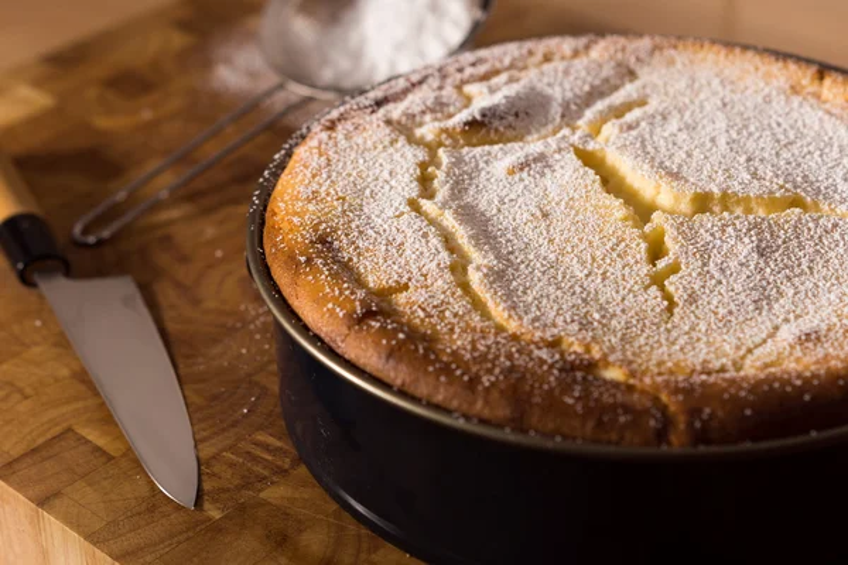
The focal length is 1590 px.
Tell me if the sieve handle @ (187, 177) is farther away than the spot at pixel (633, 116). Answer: yes
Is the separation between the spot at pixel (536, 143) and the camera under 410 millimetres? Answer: no
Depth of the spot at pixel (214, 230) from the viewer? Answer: 643 millimetres
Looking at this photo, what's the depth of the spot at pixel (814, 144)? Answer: 545 millimetres
